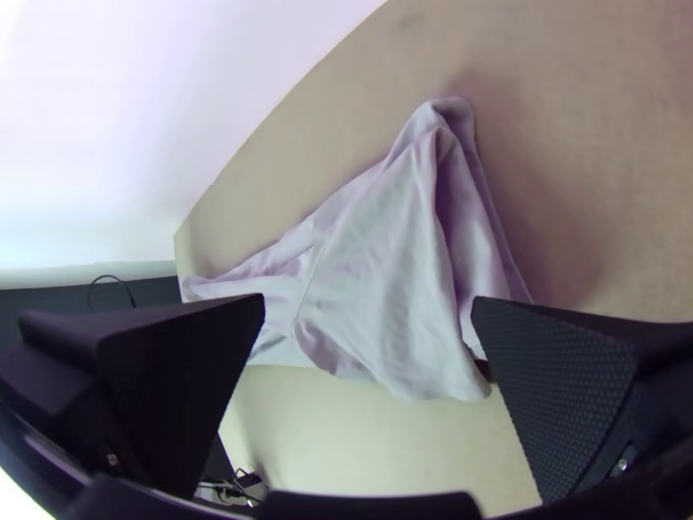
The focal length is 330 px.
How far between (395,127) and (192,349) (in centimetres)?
22.4

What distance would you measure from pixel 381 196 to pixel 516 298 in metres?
0.109

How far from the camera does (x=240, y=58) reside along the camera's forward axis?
298 mm

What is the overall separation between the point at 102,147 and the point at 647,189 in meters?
0.600

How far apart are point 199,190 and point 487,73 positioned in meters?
0.584

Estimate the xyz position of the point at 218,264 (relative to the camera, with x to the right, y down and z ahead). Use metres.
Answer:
(-0.238, 0.012, 0.582)

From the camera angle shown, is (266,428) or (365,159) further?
(266,428)

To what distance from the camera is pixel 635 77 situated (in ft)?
0.345

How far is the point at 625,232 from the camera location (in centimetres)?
13.0

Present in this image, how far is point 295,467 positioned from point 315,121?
519 mm

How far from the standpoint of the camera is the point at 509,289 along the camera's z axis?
0.182 metres

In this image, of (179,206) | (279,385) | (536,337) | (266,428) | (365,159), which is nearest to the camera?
(536,337)

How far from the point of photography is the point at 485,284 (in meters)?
0.179

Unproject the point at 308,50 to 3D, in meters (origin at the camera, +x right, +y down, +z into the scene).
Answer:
(-0.046, -0.227, 0.308)

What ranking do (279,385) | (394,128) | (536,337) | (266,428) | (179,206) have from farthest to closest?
(179,206)
(266,428)
(279,385)
(394,128)
(536,337)

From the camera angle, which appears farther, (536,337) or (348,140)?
(348,140)

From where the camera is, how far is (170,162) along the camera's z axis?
479mm

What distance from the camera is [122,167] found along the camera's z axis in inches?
17.54

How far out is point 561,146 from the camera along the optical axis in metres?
0.151

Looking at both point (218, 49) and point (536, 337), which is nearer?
point (536, 337)

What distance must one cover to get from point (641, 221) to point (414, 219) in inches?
5.43

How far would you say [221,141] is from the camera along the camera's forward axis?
456 mm

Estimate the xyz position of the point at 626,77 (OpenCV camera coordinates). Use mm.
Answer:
(152, -94, 110)
